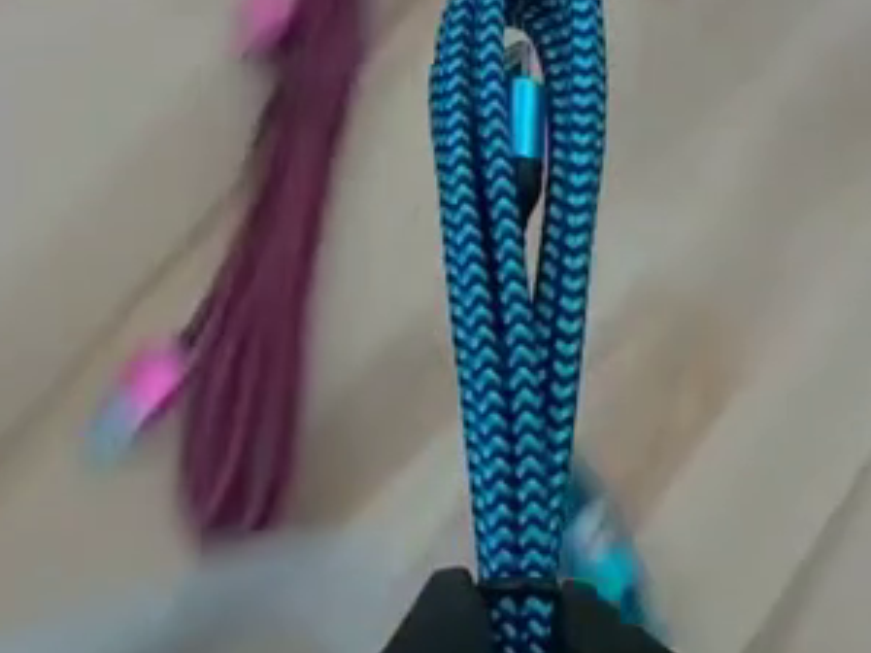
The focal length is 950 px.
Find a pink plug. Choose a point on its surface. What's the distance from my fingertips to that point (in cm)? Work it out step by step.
Where the fingertips would meet: pixel (530, 624), depth ≈ 11.0 cm
Pink plug: pixel (152, 374), depth ≈ 23.9 cm
Forward = object depth − fingertip depth = 23.9 − 11.0 = 12.9 cm
Right of the fingertips ≈ -8.3 cm
Down from the fingertips ≈ -4.0 cm
Straight-line distance = √(forward² + right² + down²) = √(12.9² + (-8.3)² + (-4.0)²) = 15.9 cm
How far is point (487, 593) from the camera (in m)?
0.100
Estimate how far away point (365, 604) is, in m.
0.244
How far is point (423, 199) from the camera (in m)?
0.262
